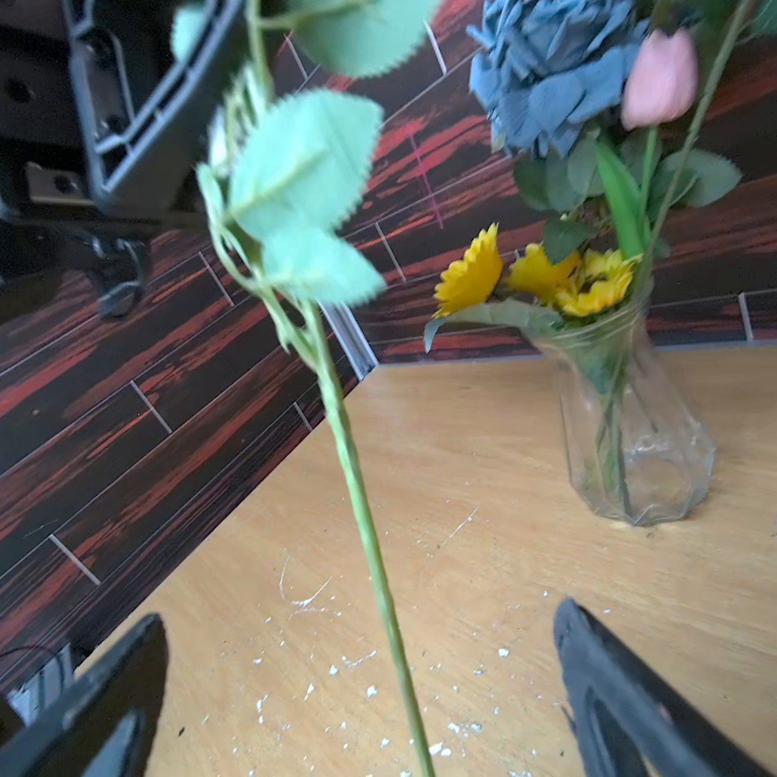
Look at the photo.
Report fingertip-to-pink tulip bud range. Answer: 12.7 inches
right of the claw: the vase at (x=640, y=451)? Write 1 for yes and 0 for no. Answer: 1
Determine if the end effector, advanced 20 inches along its pointing direction, would still be short of the vase. Write 1 for yes and 0 for no. Answer: 0
